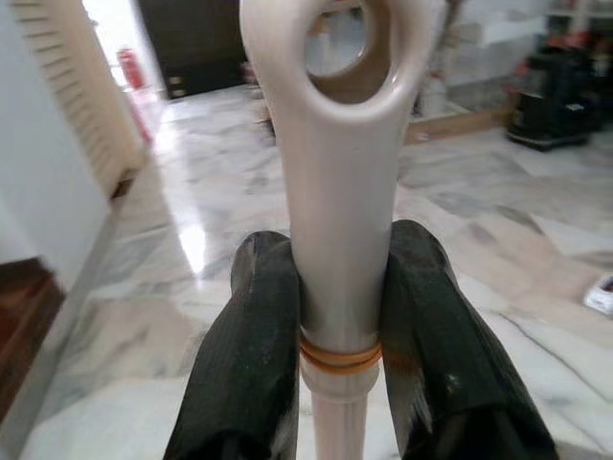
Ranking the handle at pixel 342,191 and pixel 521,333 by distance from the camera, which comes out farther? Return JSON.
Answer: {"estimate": "pixel 521,333"}
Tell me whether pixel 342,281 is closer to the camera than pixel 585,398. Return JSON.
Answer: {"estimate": true}
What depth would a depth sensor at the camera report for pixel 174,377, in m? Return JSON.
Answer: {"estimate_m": 1.016}
